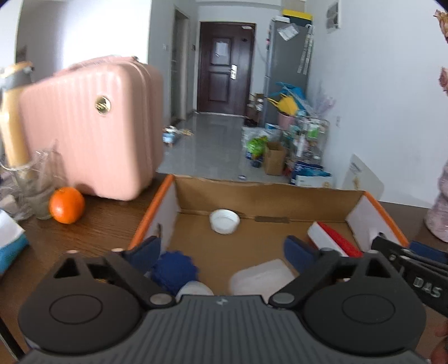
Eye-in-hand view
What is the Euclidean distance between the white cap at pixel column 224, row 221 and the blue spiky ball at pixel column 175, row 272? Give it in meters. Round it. 0.12 meters or so.
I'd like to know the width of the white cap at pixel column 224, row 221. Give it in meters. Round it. I'd say 0.04 meters.
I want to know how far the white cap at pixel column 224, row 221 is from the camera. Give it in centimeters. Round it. Maybe 30 centimeters.
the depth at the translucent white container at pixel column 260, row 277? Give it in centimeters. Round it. Approximately 19 centimeters.
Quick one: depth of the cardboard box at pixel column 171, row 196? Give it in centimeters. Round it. The camera is 29 centimeters from the cardboard box at pixel column 171, row 196.
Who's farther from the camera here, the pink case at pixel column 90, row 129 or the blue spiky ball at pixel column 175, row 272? The more distant is the pink case.
